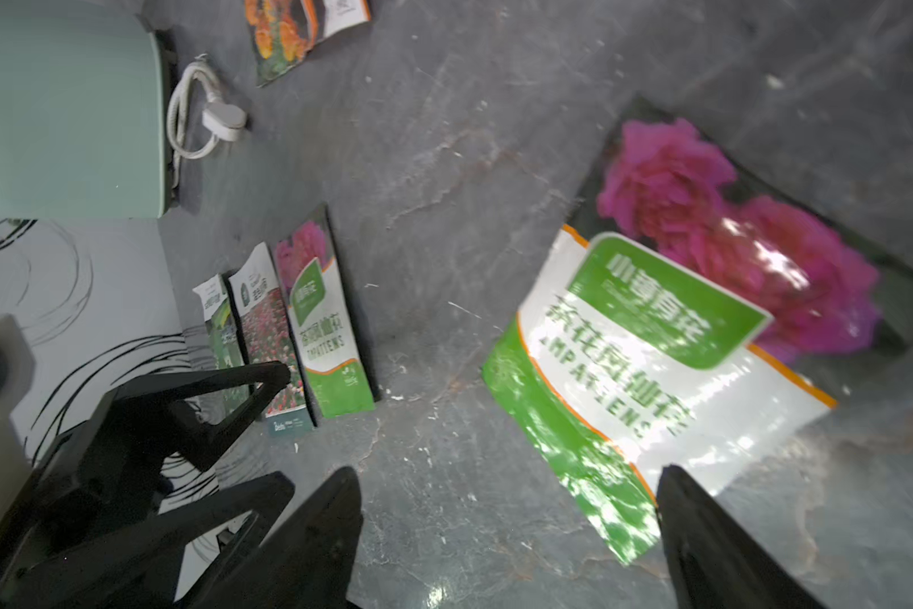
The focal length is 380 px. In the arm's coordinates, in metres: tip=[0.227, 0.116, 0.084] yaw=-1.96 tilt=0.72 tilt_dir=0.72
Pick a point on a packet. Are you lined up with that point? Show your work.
Packet: pixel (656, 340)
Spot straight below the gripper: (630, 376)
Offset right in the picture ≈ 0.009 m
Offset up in the picture ≈ 0.017 m
Picture right, in the arm's axes = (cos(yaw), sin(yaw)) = (cos(-1.96), sin(-1.96)) = (-0.379, -0.925)
Picture up, in the arm's axes = (-sin(yaw), cos(yaw)) = (0.925, -0.379)
Move = offset right * picture right + offset up * picture up = 0.009 * (-0.379, -0.925) + 0.017 * (0.925, -0.379) = (0.012, -0.015) m
Goal = tip + move = (0.227, 0.116) + (0.012, -0.015) = (0.239, 0.101) m
Distance to move = sqrt(0.012^2 + (-0.015)^2) = 0.019 m
Lined up (within 0.02 m)? 0.019 < 0.02, so yes
